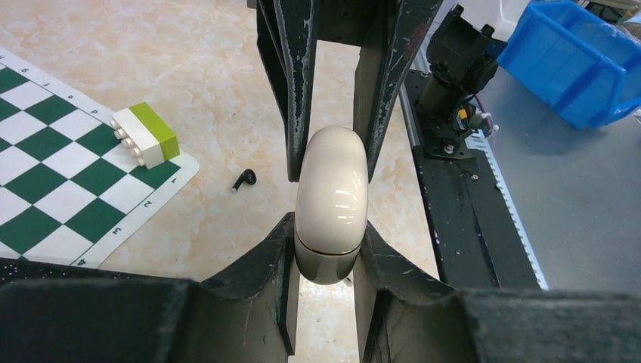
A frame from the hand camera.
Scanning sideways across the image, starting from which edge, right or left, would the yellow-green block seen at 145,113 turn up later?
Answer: right
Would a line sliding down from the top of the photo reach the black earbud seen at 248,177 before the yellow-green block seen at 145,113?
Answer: no
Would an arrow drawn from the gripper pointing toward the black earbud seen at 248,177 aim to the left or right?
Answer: left
